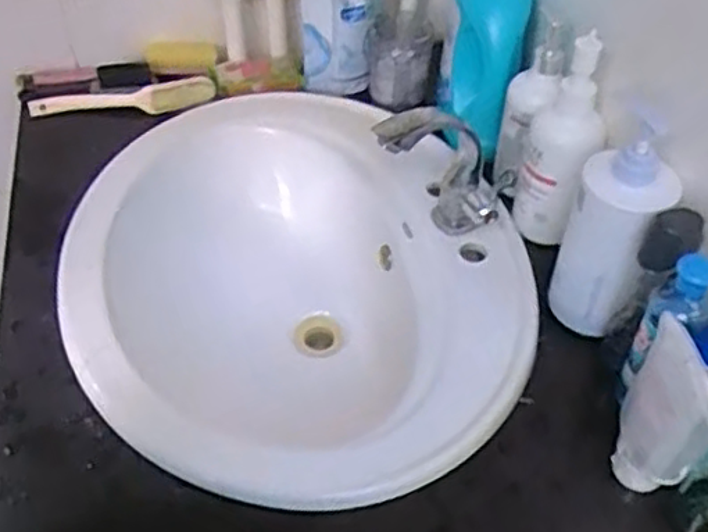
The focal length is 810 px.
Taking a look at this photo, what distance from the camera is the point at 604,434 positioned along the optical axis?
2.359ft

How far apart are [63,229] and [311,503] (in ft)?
1.273

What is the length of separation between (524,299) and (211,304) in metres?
0.346

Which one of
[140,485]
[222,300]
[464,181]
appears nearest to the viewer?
[140,485]

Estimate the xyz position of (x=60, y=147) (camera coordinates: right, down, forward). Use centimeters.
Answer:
(-34.3, -13.8, 95.6)

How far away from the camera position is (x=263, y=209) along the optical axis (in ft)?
3.020

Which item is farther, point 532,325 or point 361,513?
point 532,325

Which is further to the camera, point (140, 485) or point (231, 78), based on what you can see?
point (231, 78)

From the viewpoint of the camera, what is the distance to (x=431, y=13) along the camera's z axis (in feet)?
3.532

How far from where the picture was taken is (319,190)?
3.015 ft

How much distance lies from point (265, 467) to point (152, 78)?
552mm

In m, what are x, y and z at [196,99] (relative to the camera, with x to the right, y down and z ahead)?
(-0.193, -0.205, 0.997)

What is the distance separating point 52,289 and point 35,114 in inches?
12.15

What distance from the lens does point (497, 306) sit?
0.778 metres

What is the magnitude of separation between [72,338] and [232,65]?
428 millimetres

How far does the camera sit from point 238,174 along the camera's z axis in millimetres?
926

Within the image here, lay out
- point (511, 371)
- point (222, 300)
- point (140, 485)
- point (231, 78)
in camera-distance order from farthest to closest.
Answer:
1. point (231, 78)
2. point (222, 300)
3. point (511, 371)
4. point (140, 485)

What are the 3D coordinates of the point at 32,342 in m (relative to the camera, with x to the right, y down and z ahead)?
(-0.290, 0.069, 0.748)

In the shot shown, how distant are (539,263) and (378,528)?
331 millimetres

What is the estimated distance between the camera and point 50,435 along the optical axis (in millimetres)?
687

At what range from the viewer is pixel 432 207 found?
87.0 cm

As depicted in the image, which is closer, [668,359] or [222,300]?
[668,359]

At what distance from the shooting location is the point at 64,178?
0.899 meters
